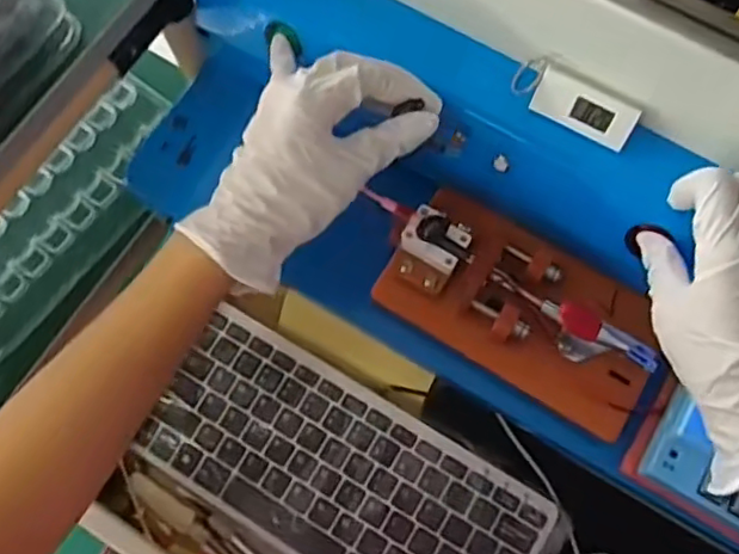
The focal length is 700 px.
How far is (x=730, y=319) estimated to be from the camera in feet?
1.016

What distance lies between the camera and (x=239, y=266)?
14.26 inches

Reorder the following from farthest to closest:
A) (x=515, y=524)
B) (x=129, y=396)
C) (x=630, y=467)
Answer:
(x=515, y=524) > (x=630, y=467) > (x=129, y=396)

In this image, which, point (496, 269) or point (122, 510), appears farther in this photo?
point (122, 510)

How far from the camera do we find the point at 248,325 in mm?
497

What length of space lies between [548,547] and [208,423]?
0.240 metres

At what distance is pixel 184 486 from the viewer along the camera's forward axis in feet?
1.567

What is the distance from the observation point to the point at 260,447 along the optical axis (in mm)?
477

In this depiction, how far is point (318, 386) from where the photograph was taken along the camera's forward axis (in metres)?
0.483

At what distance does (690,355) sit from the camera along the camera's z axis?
1.064 ft

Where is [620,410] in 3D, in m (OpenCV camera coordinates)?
(0.146, 0.078, 0.401)

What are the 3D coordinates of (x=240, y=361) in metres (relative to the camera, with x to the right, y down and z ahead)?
(-0.090, 0.059, 0.492)

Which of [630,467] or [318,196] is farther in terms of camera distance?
[630,467]

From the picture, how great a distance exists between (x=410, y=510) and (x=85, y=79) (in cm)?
33.3

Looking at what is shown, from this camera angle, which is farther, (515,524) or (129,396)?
(515,524)

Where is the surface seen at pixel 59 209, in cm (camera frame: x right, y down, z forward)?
(-24.0, -5.2, 55.0)

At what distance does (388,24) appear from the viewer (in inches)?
16.88

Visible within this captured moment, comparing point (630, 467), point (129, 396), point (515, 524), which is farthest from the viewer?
point (515, 524)

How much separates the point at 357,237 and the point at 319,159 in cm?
9.0

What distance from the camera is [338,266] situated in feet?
1.479

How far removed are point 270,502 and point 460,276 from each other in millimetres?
200

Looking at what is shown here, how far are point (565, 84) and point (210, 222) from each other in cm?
20.4

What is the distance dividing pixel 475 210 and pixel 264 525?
249 millimetres
